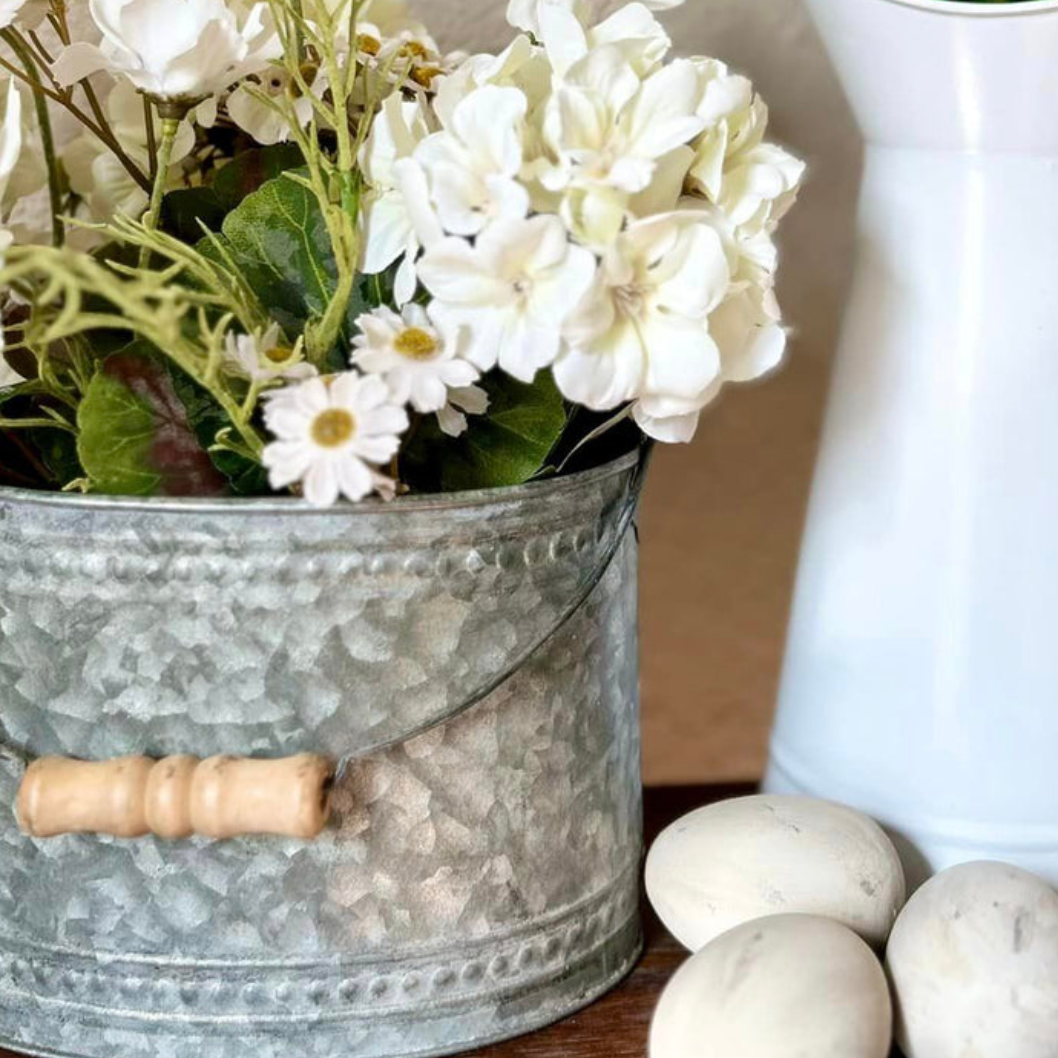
Q1. Please tell me how long the stone egg seen at (x=773, y=867) is. Measure in metres.
A1. Maybe 0.062 m.

Q2. How much distance separates the camera from the galvanized metal bucket? Measure in metres.
A2. Around 0.639 m.

Q3. Compute the depth of the metal bucket rim seen at (x=273, y=503) in camera coordinates. Measure in metres.
A3. Somewhere near 0.634 m.

Q4. ok so the wooden bucket handle grip and the white metal pitcher, which one is further away from the camera in this shot
A4. I think the white metal pitcher.

